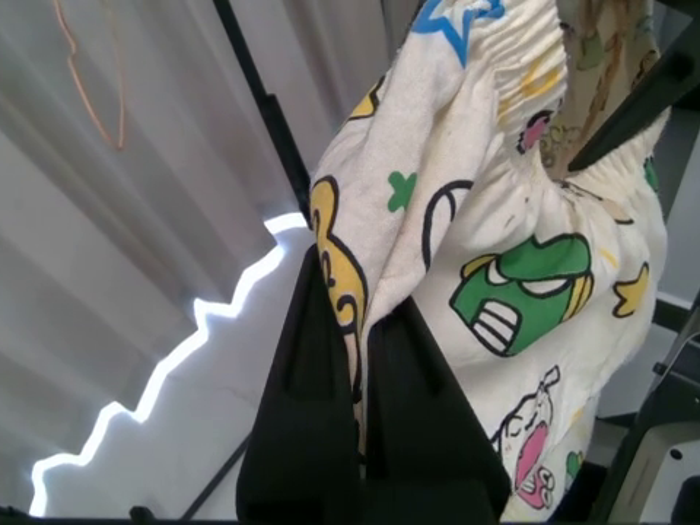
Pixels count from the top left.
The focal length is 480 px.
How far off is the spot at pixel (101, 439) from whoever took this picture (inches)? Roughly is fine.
49 inches
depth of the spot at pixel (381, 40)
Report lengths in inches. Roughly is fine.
70 inches
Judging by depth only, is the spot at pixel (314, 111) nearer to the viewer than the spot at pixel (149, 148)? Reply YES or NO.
NO
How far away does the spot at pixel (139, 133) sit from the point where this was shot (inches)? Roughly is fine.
46 inches
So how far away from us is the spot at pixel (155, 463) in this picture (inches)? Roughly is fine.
46 inches
